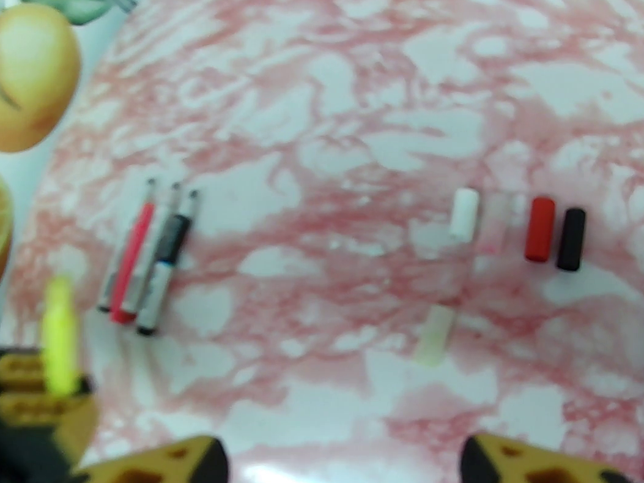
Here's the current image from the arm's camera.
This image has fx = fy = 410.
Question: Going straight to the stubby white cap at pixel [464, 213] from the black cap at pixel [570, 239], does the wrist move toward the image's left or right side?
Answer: left

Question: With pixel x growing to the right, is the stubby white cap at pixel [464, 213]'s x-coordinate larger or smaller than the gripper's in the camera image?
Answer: larger

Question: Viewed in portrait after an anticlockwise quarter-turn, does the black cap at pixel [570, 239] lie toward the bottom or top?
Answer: top

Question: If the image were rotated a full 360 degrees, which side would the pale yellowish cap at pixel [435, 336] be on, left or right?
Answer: right

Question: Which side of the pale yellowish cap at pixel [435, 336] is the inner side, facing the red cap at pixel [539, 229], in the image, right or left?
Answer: right

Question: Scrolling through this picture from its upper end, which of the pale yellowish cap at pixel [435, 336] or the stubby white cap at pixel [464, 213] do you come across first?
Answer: the stubby white cap

